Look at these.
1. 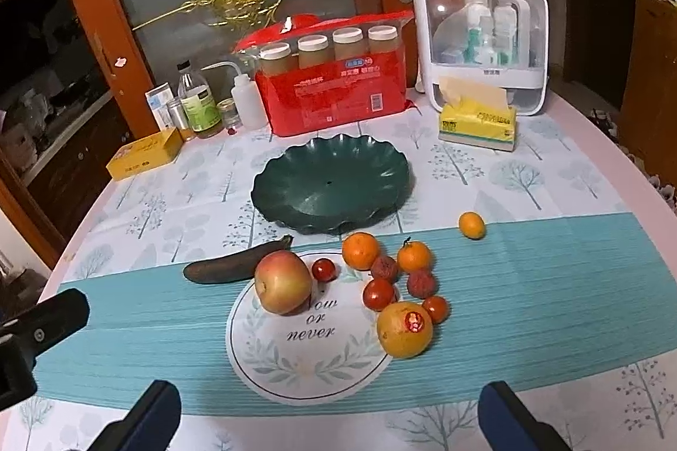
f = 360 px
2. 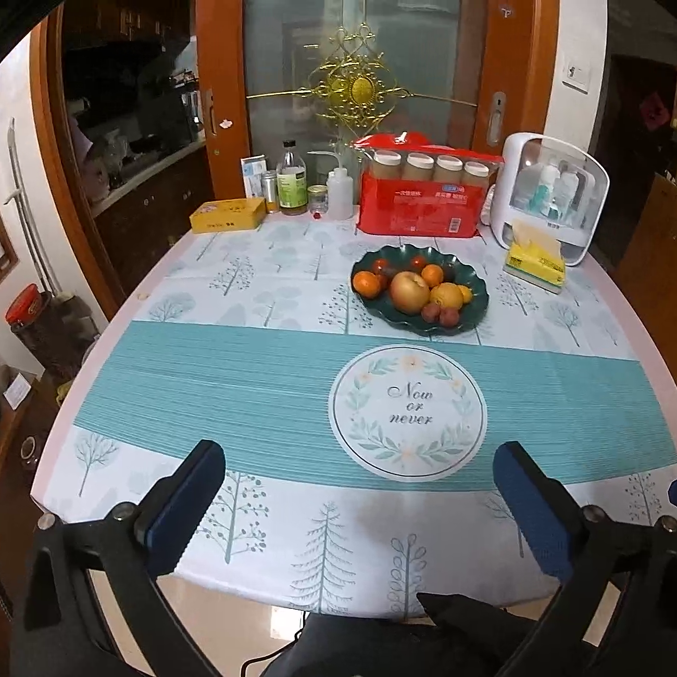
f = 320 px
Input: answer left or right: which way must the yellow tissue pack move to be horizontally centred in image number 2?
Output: left
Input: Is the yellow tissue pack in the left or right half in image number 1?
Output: left
